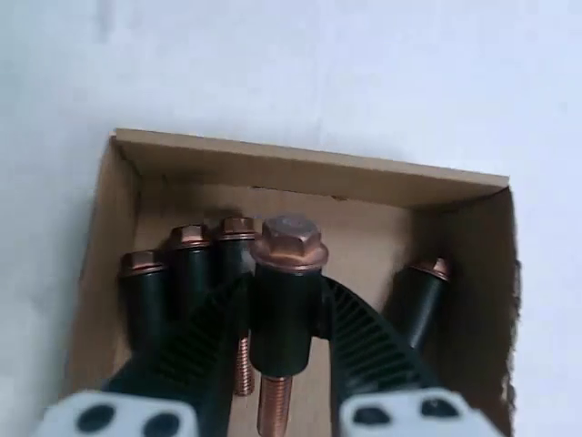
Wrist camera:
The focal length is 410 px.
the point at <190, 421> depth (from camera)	0.072 m.
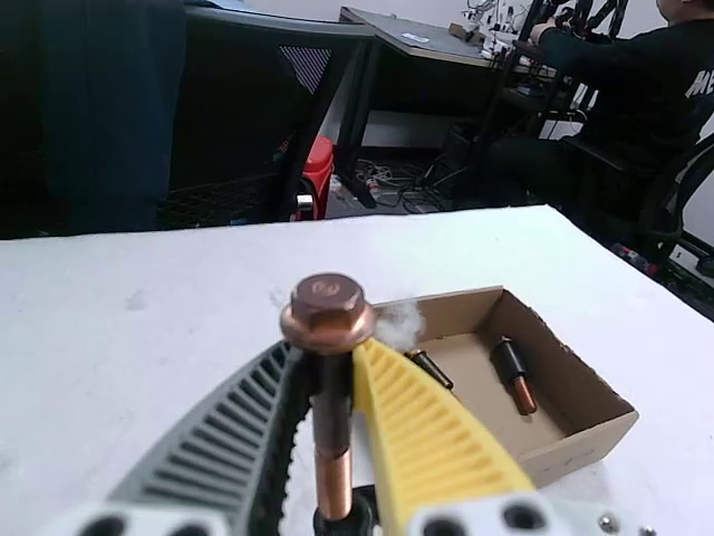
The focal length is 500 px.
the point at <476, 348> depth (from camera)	0.437 m.
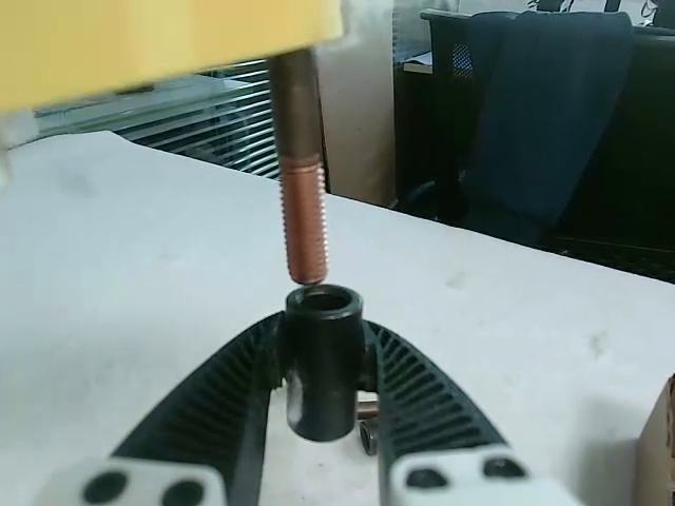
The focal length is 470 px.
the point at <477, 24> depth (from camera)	0.452 m.
